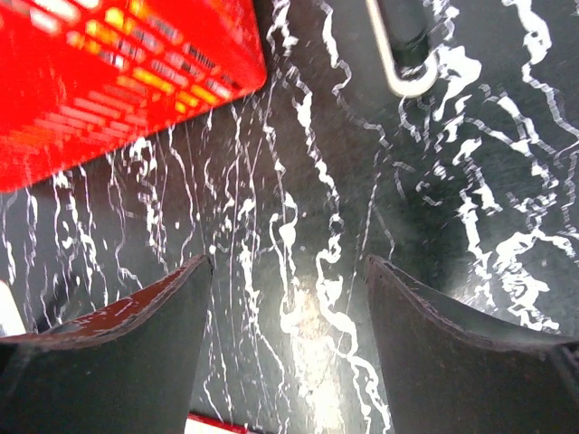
How far from the camera would you say the spot at pixel (458,359) is, in inches? Reply in plain English.
2.6 inches.
How far from the camera would you say the spot at pixel (355,125) is, in inches? Reply in plain English.
11.7 inches.
How far from the camera would you say the spot at pixel (483,28) is, in inches? Reply in plain English.
10.4 inches.
How far from the camera would you say the spot at pixel (506,254) is, in inches? Reply in plain English.
9.9 inches.
How far from the camera would you say the spot at pixel (17,221) is, in inches? Reply in plain English.
17.9 inches.
